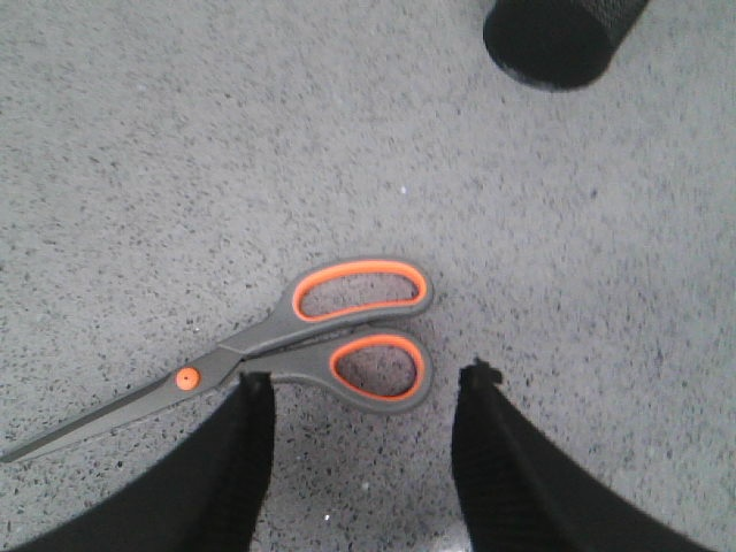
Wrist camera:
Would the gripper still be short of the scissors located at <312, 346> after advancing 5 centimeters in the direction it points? yes
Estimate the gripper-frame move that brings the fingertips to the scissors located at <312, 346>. left by 2.4 centimeters; down by 6.0 centimeters; forward by 13.3 centimeters
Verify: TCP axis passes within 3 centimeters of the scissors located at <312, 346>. no
